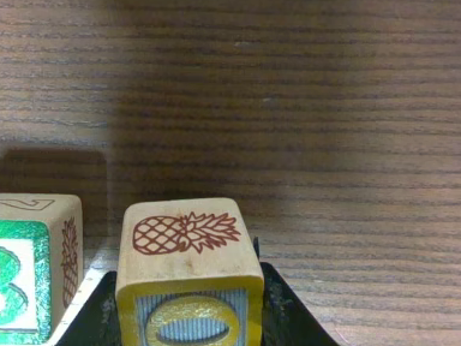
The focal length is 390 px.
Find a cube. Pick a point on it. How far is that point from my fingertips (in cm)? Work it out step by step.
Where the fingertips would meet: pixel (179, 306), depth ≈ 9.5 cm
Cube: pixel (190, 276), depth ≈ 7.6 cm
Ahead = object depth - fingertip depth = 7.6 - 9.5 = -1.9 cm
Right of the fingertips ≈ 0.2 cm
Down from the fingertips ≈ -1.3 cm
Straight-line distance = √(ahead² + right² + down²) = √((-1.9)² + 0.2² + (-1.3)²) = 2.3 cm
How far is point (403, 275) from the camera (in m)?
0.120
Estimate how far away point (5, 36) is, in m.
0.112
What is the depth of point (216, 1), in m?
0.110
